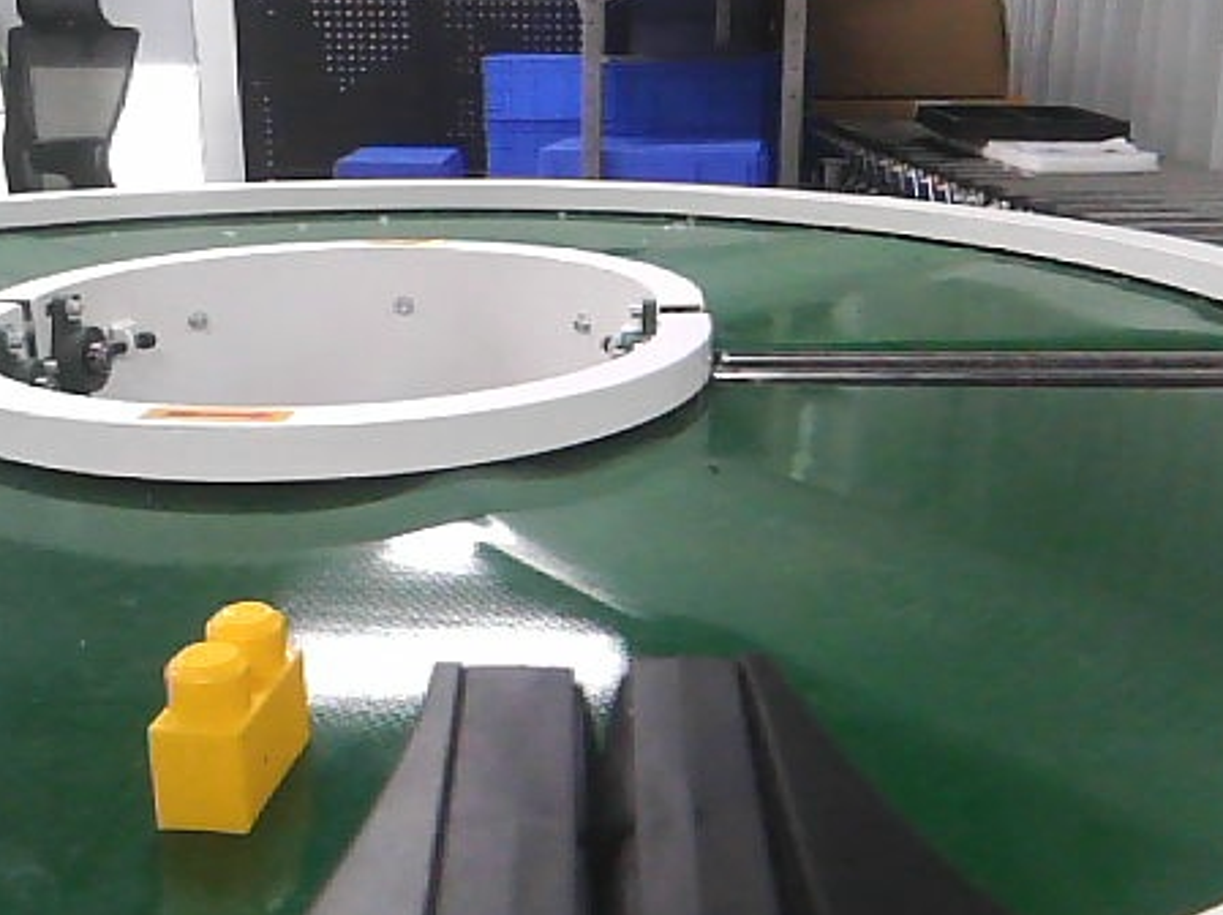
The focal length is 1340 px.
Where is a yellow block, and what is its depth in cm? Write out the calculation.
Position in the image: (232, 728)
Endpoints: (230, 605), (230, 831)
Span in pixels = 831 − 605 = 226 px
Physical span ≈ 7.6 cm
Distance = focal length × physical span ÷ span in pixels = 1340 × 7.6 ÷ 226 = 45.1 cm
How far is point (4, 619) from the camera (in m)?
0.598
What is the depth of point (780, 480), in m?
0.770
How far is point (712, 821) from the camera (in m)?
0.098
